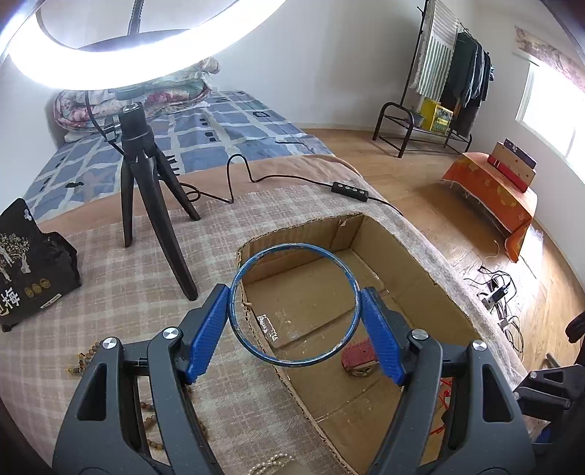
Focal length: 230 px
**Question:** please estimate depth for the point at (x=120, y=282)
Reply in plain English.
**Answer:** 211 mm, roughly.

**Question:** Range to the point at (x=157, y=99)? Reply in plain English.
**Answer:** It's roughly 681 mm from the lens.

**Question:** Compute the depth of the point at (x=274, y=42) in camera coordinates. Reply in plain English.
**Answer:** 1088 mm, roughly.

**Question:** Which has more distance from the camera: the point at (x=419, y=350) or the point at (x=225, y=306)? Reply in plain English.
**Answer:** The point at (x=225, y=306) is more distant.

**Question:** Which is farther from the spot the photo was taken from, the point at (x=210, y=46) or the point at (x=316, y=166)? Reply in plain English.
**Answer:** The point at (x=316, y=166) lies farther out.

